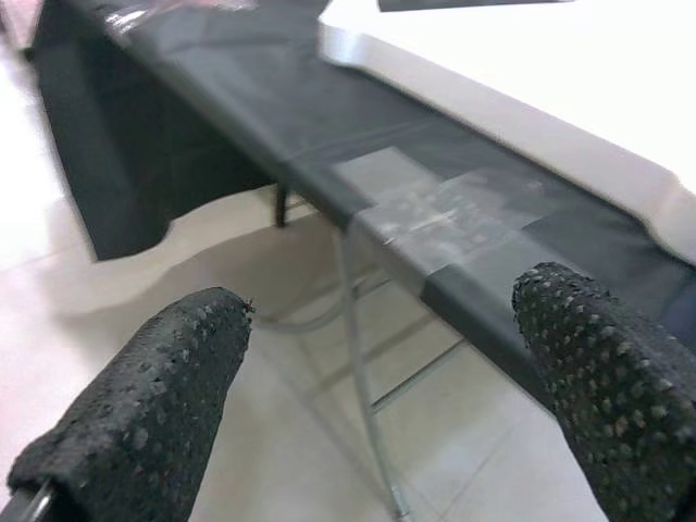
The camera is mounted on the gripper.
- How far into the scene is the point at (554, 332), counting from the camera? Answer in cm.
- roughly 8.5cm
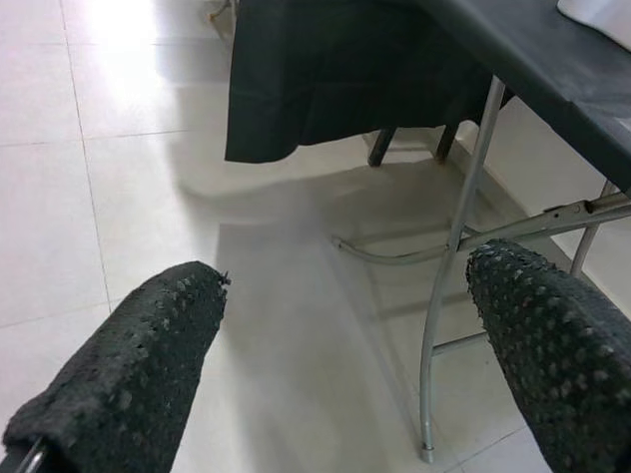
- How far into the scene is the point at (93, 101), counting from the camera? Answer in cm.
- roughly 119.1cm
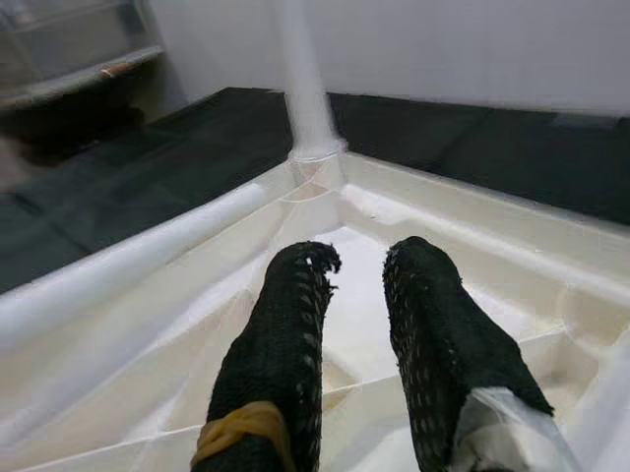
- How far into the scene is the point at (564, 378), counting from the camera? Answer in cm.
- roughly 18.9cm
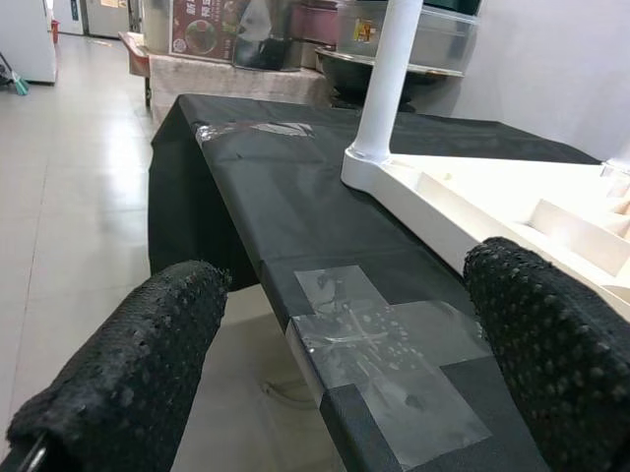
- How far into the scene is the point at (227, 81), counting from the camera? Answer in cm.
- roughly 119.9cm
